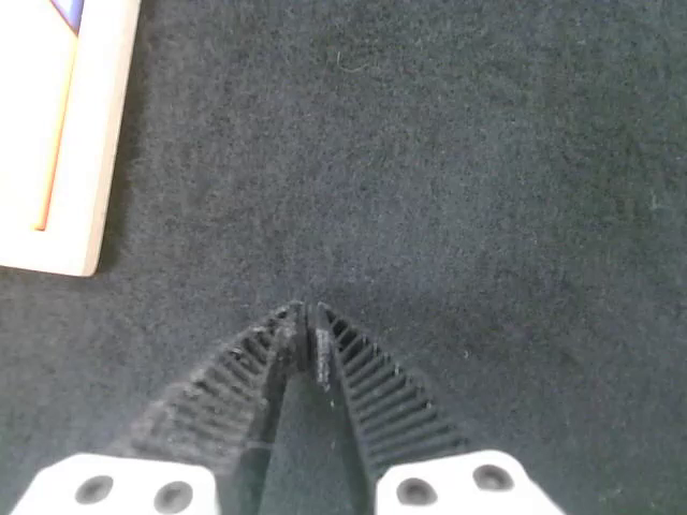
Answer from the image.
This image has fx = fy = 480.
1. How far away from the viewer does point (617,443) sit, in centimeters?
14.0 cm
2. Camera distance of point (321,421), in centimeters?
13.1 cm
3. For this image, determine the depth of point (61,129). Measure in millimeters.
126 mm
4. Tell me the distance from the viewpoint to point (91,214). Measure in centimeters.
12.5 cm
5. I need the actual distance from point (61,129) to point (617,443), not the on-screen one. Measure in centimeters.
17.5 cm
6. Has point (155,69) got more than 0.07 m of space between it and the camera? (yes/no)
yes
